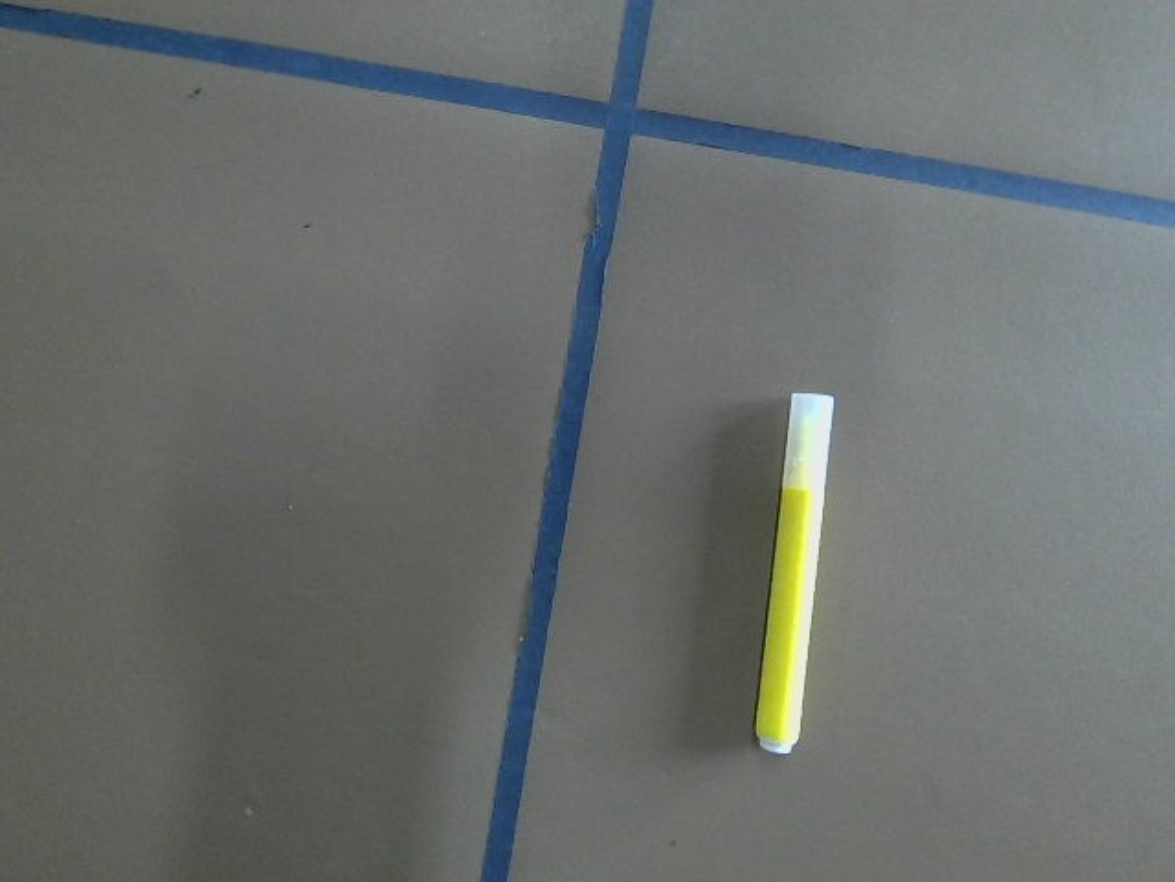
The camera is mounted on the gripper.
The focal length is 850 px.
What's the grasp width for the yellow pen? 0.6 inches.
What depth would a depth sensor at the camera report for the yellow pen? 12.4 inches.
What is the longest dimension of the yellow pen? 5.3 inches.
